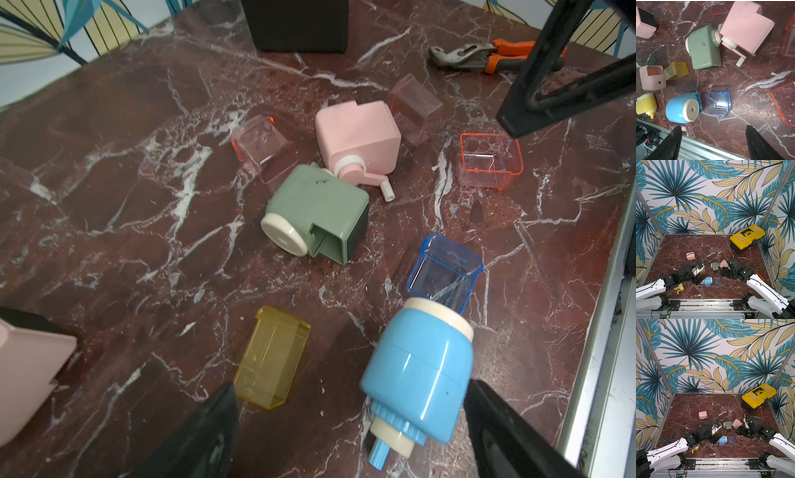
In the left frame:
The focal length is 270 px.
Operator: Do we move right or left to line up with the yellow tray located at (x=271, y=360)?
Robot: left
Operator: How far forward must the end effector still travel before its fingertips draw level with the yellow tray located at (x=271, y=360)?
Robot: 71 millimeters.
